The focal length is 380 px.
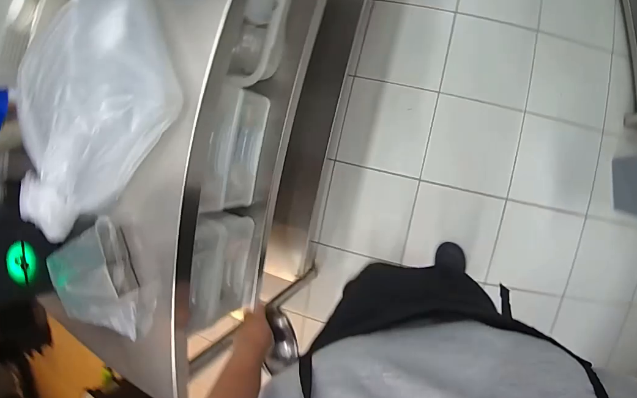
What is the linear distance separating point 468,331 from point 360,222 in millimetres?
1045

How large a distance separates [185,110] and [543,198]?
1117mm

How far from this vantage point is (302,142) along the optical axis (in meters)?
1.179

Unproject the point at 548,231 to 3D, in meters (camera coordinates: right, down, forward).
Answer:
(0.761, 0.128, 1.095)

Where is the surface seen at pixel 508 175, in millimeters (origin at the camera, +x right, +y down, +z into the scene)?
(621, -68, 1127)

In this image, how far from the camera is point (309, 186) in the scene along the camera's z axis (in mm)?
1194

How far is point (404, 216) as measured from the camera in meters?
1.253

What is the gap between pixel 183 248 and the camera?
52.0cm

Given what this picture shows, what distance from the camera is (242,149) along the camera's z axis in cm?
80.2

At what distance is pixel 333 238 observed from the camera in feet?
4.410

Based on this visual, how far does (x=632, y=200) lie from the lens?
38.33 inches

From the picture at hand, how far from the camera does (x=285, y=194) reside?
121.1 centimetres

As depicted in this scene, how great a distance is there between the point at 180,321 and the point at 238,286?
33.1 cm

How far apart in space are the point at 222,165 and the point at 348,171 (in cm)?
67.2

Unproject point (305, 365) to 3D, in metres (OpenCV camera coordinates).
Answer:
(-0.013, 0.116, 0.244)

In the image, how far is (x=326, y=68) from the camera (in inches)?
44.65
